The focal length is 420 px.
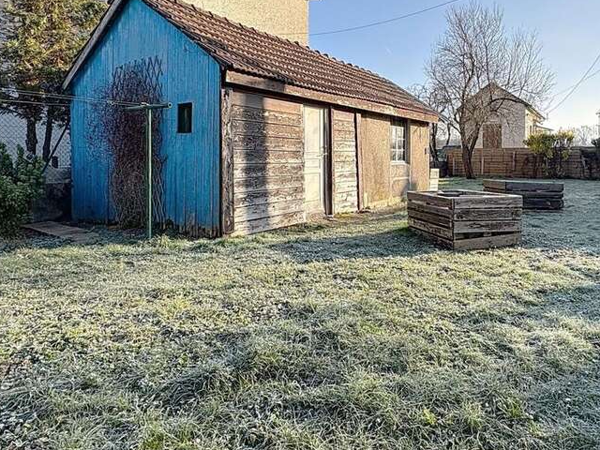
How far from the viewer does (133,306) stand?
4.03 m

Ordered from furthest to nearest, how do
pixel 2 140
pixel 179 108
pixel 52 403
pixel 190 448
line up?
pixel 2 140, pixel 179 108, pixel 52 403, pixel 190 448

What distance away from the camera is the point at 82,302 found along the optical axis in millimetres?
4225

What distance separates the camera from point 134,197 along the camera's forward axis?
7.79 m

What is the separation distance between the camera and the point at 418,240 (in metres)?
6.37

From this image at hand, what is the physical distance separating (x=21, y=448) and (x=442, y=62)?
23.8 metres

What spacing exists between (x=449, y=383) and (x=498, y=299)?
1690 mm

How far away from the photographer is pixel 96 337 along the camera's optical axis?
11.2 ft

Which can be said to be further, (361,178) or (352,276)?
(361,178)

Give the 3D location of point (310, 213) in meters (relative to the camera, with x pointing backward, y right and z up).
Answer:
(-8.39, 0.28, 0.27)

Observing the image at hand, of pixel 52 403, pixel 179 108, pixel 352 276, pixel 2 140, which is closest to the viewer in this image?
pixel 52 403

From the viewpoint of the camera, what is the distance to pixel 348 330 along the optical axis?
321 cm

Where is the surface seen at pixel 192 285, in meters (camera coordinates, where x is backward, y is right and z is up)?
(-4.55, -1.02, -0.58)

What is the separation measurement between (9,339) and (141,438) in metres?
1.86

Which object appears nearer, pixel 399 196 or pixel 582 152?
pixel 399 196

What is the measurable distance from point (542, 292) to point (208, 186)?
4898 millimetres

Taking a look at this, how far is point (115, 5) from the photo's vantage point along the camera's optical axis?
7.69 meters

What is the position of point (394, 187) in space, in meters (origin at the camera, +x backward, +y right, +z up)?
(-10.68, 2.53, 1.02)

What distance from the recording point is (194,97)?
22.2 feet

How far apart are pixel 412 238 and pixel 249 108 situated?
3.34 meters

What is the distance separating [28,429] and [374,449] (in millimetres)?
1654

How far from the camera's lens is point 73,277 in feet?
16.6
